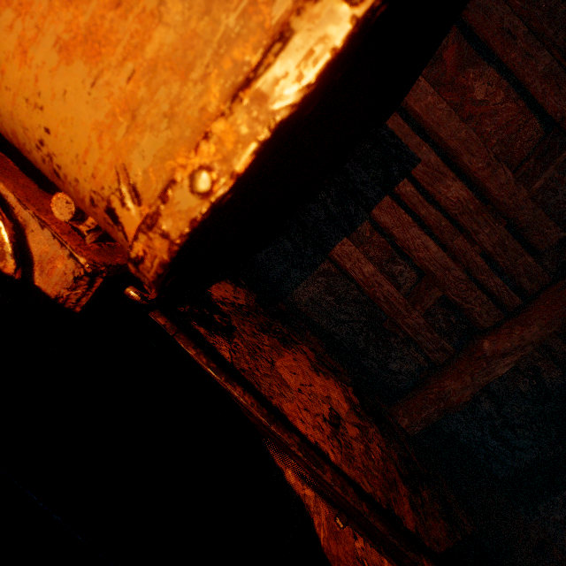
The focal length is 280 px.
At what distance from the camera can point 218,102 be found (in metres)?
0.30

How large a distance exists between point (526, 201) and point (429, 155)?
91cm

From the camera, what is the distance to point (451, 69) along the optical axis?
8.51 feet

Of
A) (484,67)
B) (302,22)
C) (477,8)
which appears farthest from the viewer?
(484,67)

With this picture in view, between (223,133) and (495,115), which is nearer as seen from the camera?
(223,133)

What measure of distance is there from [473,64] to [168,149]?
3443 mm

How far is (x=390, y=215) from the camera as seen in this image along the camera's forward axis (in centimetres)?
262

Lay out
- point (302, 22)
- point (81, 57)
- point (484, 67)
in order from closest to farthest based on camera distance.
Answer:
point (302, 22), point (81, 57), point (484, 67)

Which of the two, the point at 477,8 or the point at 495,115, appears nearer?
the point at 477,8

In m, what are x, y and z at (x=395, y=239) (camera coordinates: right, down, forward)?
(1.06, -0.41, 2.66)

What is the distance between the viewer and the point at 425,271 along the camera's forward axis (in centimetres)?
269

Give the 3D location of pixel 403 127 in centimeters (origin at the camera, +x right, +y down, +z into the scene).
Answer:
(104, -134, 245)

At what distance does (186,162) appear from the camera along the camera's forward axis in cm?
30

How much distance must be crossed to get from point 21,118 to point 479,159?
117 inches

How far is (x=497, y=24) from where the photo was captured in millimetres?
2193

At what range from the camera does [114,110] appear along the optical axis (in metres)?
0.32

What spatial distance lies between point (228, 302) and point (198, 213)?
193cm

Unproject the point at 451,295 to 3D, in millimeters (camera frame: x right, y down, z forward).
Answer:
(1601, 122, 2689)

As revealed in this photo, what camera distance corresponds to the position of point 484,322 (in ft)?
8.84

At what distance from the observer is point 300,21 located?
26cm

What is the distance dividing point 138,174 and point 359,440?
2.07 meters

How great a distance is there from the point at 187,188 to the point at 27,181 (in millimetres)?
670

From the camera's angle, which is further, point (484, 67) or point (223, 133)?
point (484, 67)
